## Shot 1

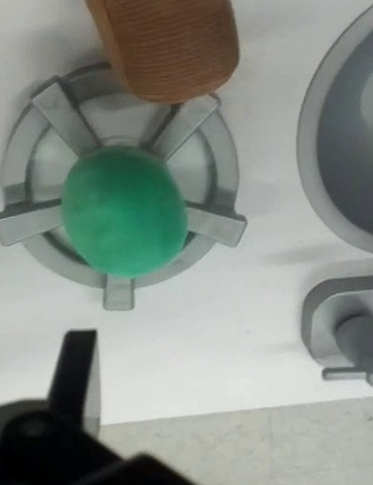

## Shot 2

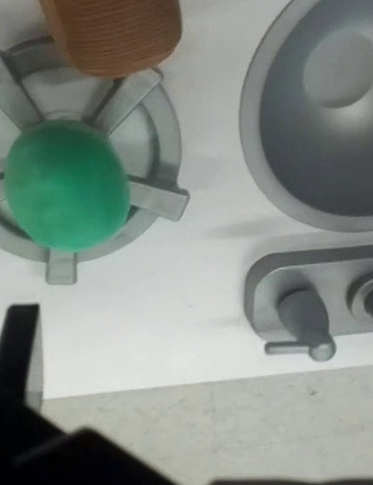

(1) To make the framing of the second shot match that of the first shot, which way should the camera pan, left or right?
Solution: left
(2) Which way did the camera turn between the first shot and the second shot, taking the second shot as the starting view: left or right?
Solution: left
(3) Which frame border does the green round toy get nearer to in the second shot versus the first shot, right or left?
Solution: left
